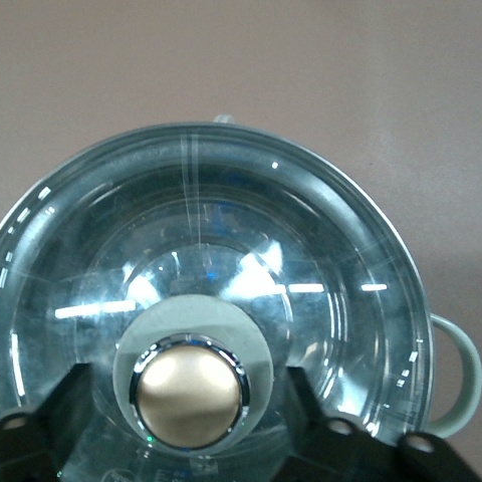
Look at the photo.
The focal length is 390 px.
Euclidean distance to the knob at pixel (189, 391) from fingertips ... 0.03m.
